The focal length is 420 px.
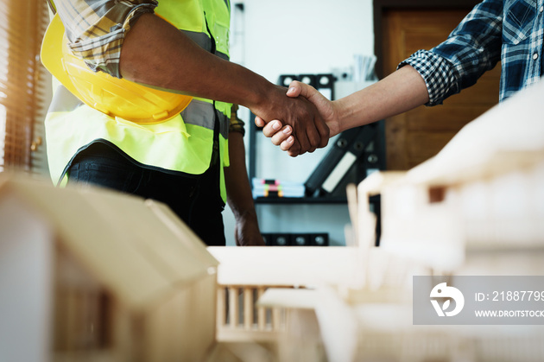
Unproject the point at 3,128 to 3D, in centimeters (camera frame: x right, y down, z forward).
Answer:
(-115, -22, 182)

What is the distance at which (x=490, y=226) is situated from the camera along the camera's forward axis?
20 cm

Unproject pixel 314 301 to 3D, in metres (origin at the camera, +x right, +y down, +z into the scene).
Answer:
(0.02, 0.07, 0.25)

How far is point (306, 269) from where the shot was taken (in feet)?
1.31

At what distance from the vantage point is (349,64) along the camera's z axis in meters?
2.74

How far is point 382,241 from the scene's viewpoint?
393 mm

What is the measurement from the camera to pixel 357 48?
2.76 metres

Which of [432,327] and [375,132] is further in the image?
[375,132]

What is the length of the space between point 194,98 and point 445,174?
32.9 inches

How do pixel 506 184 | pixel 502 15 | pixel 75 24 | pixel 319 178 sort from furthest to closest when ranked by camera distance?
pixel 319 178 > pixel 502 15 > pixel 75 24 > pixel 506 184

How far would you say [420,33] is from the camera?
9.27 ft

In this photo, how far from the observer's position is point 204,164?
0.95 m

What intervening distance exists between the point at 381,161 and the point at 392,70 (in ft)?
2.33

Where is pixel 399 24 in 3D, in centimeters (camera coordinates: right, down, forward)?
(86, -105, 283)

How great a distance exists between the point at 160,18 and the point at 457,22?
2.63m

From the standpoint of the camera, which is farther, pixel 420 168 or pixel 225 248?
pixel 225 248

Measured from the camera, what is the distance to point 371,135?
8.11 ft

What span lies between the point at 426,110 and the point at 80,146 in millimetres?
2392

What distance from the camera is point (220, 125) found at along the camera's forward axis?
1.08 m

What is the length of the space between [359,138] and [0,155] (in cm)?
178

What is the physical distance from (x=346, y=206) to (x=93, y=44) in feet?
6.99

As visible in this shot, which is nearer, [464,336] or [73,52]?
[464,336]

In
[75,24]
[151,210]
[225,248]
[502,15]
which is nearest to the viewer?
[151,210]
